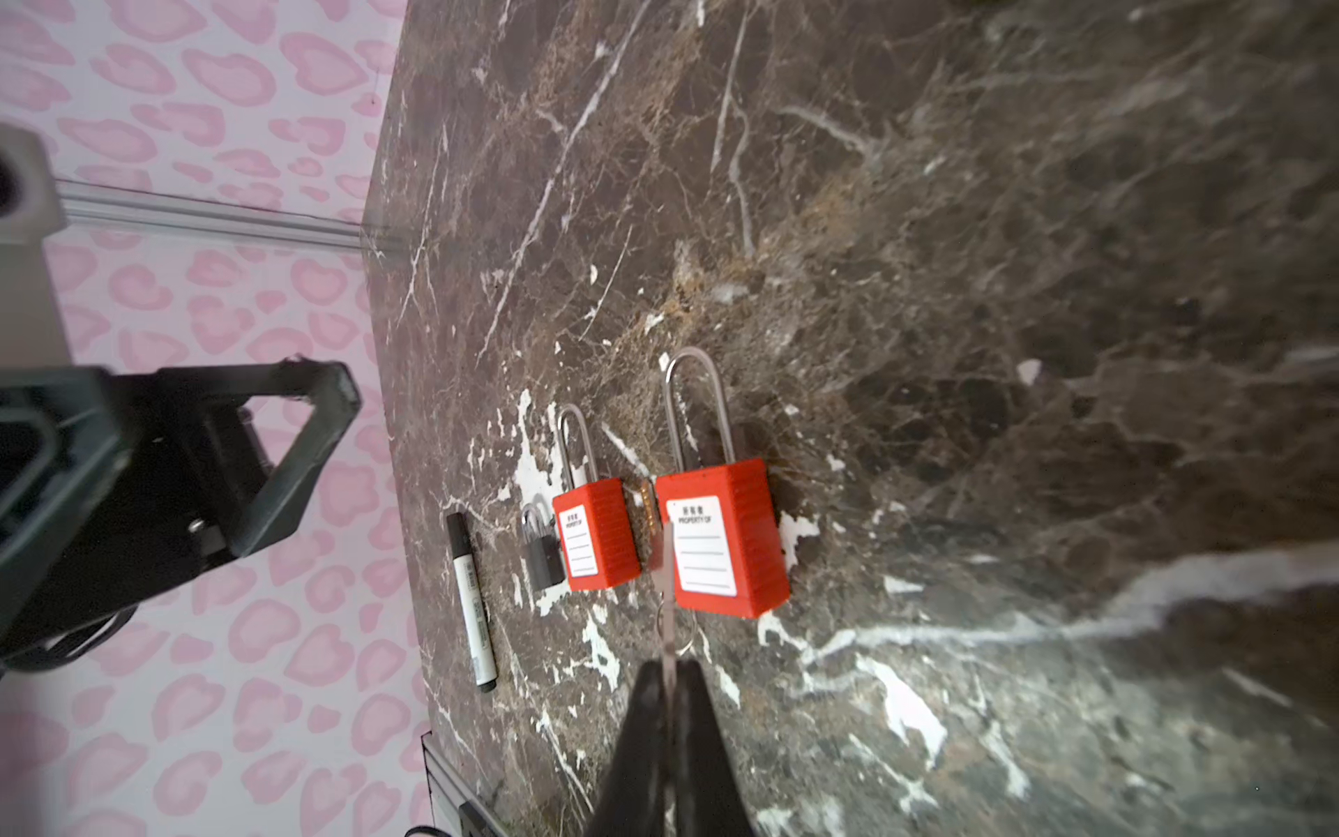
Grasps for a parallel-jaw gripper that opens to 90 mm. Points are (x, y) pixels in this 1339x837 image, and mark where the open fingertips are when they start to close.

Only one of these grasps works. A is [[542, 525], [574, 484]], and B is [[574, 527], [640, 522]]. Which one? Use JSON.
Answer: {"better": "B", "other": "finger_hits_object"}

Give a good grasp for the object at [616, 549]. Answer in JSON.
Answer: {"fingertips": [[578, 457], [639, 618]]}

